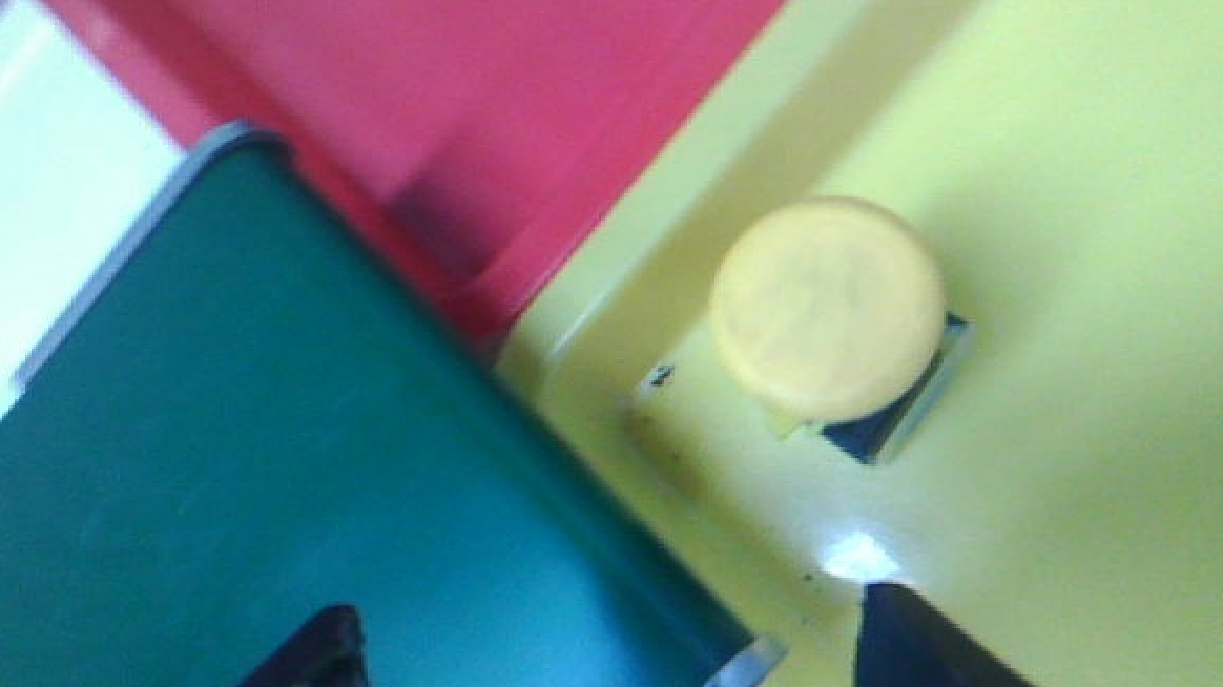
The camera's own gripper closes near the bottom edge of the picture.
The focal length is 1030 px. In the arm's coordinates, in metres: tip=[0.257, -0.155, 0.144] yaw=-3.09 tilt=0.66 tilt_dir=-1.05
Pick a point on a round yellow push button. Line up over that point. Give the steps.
Round yellow push button: pixel (828, 288)
Where the gripper would land: (754, 657)
Offset right in the picture ≈ 0.019 m
Offset up in the picture ≈ 0.059 m
Picture right, in the arm's axes = (cos(yaw), sin(yaw)) = (cos(-3.09), sin(-3.09)) = (-0.999, -0.052)
Picture up, in the arm's axes = (-sin(yaw), cos(yaw)) = (0.052, -0.999)
Move = offset right × picture right + offset up × picture up = 0.019 × (-0.999, -0.052) + 0.059 × (0.052, -0.999) = (-0.016, -0.060) m
New position = tip + move = (0.257, -0.155) + (-0.016, -0.060) = (0.241, -0.215) m
Length of the move = √((-0.016)² + (-0.060)²) = 0.062 m
Lined up already (within 0.02 m)? 0.062 ≥ 0.02, so no
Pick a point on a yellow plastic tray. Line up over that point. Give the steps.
Yellow plastic tray: pixel (1049, 85)
Where the gripper would land: (754, 657)
Offset right in the picture ≈ 0.061 m
Offset up in the picture ≈ 0.123 m
Picture right, in the arm's axes = (cos(yaw), sin(yaw)) = (cos(-3.09), sin(-3.09)) = (-0.999, -0.052)
Picture up, in the arm's axes = (-sin(yaw), cos(yaw)) = (0.052, -0.999)
Move = offset right × picture right + offset up × picture up = 0.061 × (-0.999, -0.052) + 0.123 × (0.052, -0.999) = (-0.055, -0.126) m
New position = tip + move = (0.257, -0.155) + (-0.055, -0.126) = (0.202, -0.281) m
Length of the move = √((-0.055)² + (-0.126)²) = 0.137 m
Lined up already (within 0.02 m)? 0.137 ≥ 0.02, so no
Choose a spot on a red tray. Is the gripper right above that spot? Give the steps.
Red tray: pixel (473, 74)
Where the gripper would land: (754, 657)
Offset right in the picture ≈ -0.081 m
Offset up in the picture ≈ 0.154 m
Picture right, in the arm's axes = (cos(yaw), sin(yaw)) = (cos(-3.09), sin(-3.09)) = (-0.999, -0.052)
Picture up, in the arm's axes = (-sin(yaw), cos(yaw)) = (0.052, -0.999)
Move = offset right × picture right + offset up × picture up = -0.081 × (-0.999, -0.052) + 0.154 × (0.052, -0.999) = (0.089, -0.150) m
New position = tip + move = (0.257, -0.155) + (0.089, -0.150) = (0.346, -0.305) m
Length of the move = √(0.089² + (-0.150)²) = 0.174 m
Lined up (within 0.02 m)? 0.174 ≥ 0.02, so no
